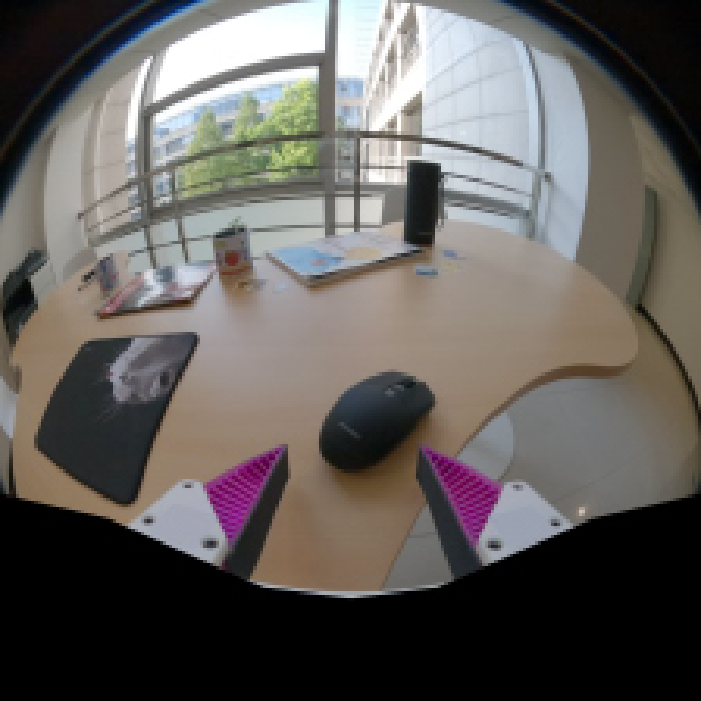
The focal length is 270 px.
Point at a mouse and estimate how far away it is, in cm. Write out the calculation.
Pixel: (377, 411)
Opposite edges: (346, 391), (397, 442)
Size in the image = sqrt((397 - 346)^2 + (442 - 391)^2) = 72 px
Actual size ≈ 5.7 cm
Distance = focal length * actual size / size in the image = 270 * 5.7 / 72 = 21.4 cm
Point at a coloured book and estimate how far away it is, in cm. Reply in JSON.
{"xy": [323, 258], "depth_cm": 49.7}
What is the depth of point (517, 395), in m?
0.27
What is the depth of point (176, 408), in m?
0.24
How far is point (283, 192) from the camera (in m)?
1.56
